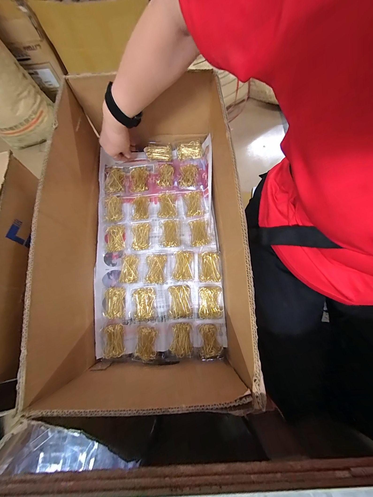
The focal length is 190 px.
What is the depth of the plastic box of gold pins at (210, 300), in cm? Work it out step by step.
Edge pixels: (210, 286), (210, 319)
Actual span ≈ 7.7 cm
Span in pixels = 319 - 286 = 33 px
Depth = focal length × actual span / span in pixels = 190 × 7.7 / 33 = 44.3 cm
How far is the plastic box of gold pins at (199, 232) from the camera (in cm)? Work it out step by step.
Edge pixels: (198, 219), (201, 246)
Actual span ≈ 7.2 cm
Span in pixels = √((201 - 198)² + (246 - 219)²) = 27 px
Depth = focal length × actual span / span in pixels = 190 × 7.2 / 27 = 50.7 cm
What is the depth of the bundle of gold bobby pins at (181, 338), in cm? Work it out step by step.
Edge pixels: (181, 322), (181, 358)
Actual span ≈ 8.3 cm
Span in pixels = 358 - 322 = 36 px
Depth = focal length × actual span / span in pixels = 190 × 8.3 / 36 = 43.8 cm
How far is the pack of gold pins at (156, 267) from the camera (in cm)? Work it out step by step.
Edge pixels: (156, 254), (156, 283)
Actual span ≈ 7.2 cm
Span in pixels = 283 - 254 = 29 px
Depth = focal length × actual span / span in pixels = 190 × 7.2 / 29 = 47.2 cm
